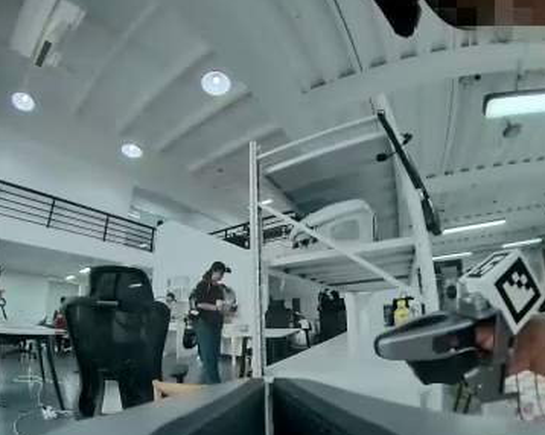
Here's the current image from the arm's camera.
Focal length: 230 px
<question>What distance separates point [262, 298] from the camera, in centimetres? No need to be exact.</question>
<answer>Depth: 82 centimetres.</answer>
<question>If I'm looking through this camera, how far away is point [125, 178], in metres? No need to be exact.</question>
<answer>Around 6.35 metres.</answer>
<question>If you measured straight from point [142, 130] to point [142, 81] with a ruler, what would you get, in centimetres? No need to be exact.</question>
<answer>Looks like 168 centimetres.</answer>
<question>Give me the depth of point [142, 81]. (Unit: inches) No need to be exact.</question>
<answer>Point [142, 81] sits about 182 inches away.</answer>
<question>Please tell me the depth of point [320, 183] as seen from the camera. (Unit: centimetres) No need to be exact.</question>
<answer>Looks like 116 centimetres.</answer>
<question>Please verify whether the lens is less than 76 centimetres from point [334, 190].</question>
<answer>No.</answer>
